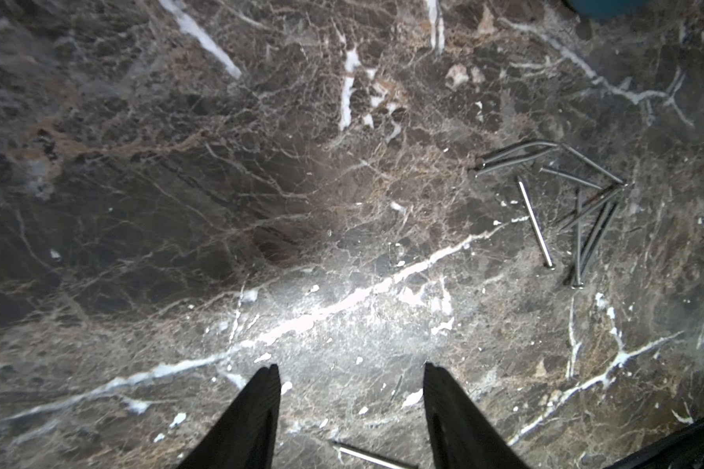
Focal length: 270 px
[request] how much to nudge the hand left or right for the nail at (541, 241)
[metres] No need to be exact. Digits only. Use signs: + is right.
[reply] 0.14
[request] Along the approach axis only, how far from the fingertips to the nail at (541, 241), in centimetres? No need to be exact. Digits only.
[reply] 11
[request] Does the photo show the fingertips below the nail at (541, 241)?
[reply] yes
